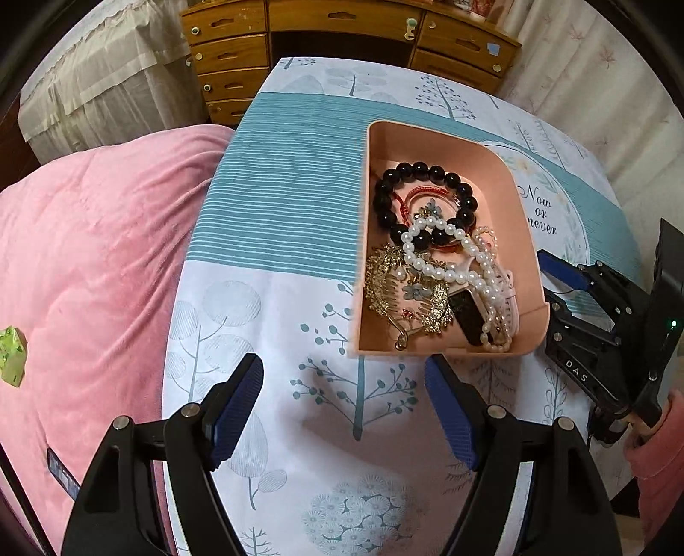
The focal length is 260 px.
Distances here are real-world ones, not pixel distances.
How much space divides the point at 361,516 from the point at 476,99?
50.9 centimetres

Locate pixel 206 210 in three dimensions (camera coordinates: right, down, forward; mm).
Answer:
(-112, -66, 192)

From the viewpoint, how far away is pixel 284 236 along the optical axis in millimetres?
189

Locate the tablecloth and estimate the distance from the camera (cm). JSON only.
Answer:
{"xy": [291, 300], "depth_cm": 17.5}

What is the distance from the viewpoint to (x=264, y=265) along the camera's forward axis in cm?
18.1

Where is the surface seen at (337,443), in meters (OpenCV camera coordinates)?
(-0.002, 0.099, 0.150)

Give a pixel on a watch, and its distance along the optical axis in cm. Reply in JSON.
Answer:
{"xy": [470, 317], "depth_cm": 15.5}

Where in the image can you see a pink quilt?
[86, 257]

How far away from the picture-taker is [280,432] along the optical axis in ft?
0.490

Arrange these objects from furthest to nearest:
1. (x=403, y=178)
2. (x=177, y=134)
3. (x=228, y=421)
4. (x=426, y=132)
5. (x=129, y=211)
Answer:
(x=177, y=134) → (x=129, y=211) → (x=403, y=178) → (x=426, y=132) → (x=228, y=421)

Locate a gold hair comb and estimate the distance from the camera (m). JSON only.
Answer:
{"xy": [378, 281], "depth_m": 0.170}

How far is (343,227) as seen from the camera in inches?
7.64

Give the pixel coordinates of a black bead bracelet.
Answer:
(385, 193)

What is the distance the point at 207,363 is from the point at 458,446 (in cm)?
15.7

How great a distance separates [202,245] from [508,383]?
263 mm

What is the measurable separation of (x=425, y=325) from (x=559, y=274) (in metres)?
0.146

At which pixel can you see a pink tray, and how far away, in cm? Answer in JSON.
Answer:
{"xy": [445, 141], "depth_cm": 18.4}

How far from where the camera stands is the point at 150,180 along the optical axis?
1.117 ft

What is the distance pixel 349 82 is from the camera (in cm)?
26.1

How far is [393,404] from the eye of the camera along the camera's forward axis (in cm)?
15.9

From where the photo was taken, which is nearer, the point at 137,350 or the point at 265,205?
the point at 265,205

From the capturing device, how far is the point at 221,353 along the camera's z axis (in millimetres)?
161

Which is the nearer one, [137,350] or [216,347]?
[216,347]
